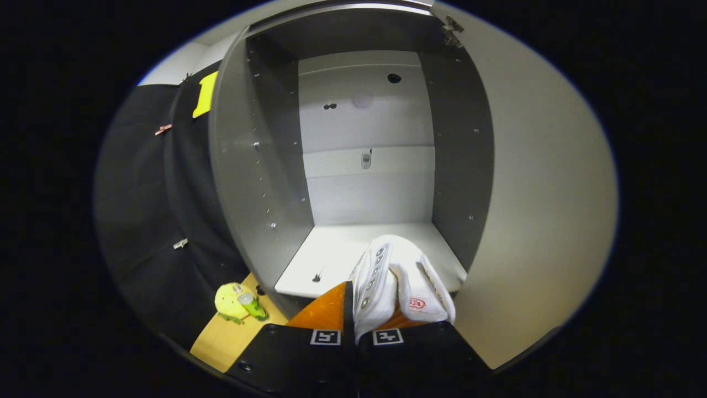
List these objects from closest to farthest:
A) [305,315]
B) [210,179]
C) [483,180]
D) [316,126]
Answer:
[305,315], [483,180], [316,126], [210,179]

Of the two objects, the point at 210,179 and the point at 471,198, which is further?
the point at 210,179

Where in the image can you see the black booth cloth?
(149, 209)

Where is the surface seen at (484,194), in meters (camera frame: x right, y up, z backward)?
(0.180, 0.019, -0.212)

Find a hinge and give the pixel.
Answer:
[452, 29]

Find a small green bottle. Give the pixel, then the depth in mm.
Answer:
(251,305), 378 mm

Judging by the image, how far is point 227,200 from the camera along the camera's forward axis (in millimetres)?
191

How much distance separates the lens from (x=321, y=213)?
523 mm

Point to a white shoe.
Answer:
(395, 277)

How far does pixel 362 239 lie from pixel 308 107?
0.423 metres

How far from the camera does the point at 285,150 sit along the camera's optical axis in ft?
1.170

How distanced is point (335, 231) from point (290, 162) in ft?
0.773

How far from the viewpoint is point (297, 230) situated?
0.401m

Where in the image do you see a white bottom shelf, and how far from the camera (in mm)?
(331, 255), 365 mm

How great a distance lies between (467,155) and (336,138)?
1.048ft

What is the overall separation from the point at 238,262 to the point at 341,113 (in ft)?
2.668

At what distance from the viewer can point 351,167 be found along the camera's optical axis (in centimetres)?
46.3

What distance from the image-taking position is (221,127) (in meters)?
0.164

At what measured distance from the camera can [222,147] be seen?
0.570 feet

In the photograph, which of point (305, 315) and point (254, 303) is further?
point (254, 303)

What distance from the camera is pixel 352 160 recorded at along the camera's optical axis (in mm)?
456

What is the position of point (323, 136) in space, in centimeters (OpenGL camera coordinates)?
(-8.9, 20.9, -43.8)

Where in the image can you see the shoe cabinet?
(259, 166)
